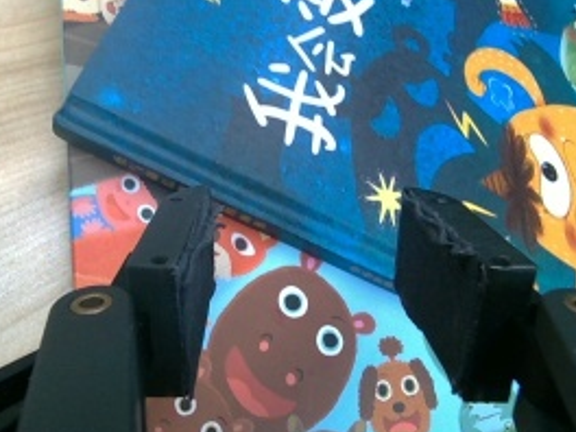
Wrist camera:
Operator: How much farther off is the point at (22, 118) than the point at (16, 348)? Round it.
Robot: around 2 cm
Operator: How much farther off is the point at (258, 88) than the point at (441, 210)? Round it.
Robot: around 6 cm
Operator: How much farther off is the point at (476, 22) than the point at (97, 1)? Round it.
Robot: around 6 cm
